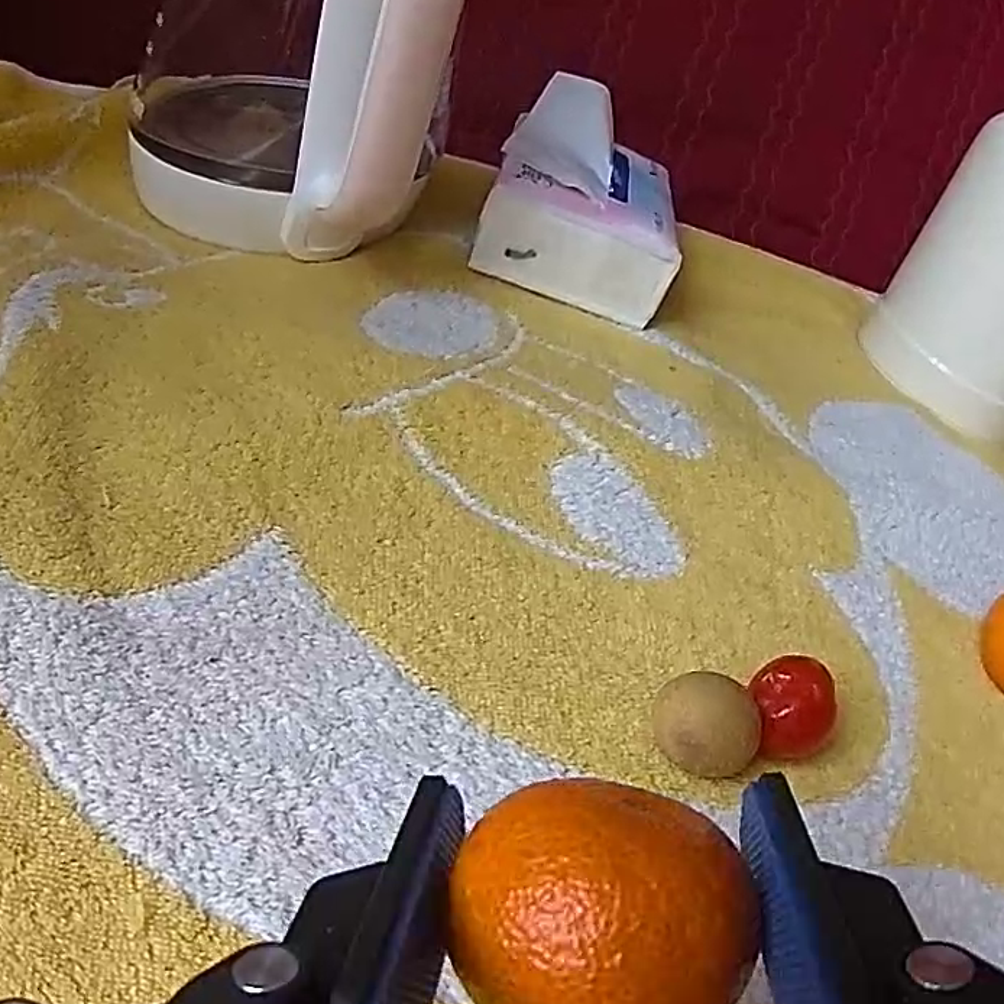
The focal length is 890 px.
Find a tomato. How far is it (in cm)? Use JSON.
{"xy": [792, 690], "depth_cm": 24.0}
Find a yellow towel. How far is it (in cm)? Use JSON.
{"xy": [28, 579], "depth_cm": 19.1}
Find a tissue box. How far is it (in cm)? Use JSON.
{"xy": [575, 227], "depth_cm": 38.5}
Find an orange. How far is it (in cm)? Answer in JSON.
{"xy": [606, 926], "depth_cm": 9.6}
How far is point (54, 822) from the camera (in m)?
0.156
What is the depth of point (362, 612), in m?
0.232
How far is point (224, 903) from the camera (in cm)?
16.2
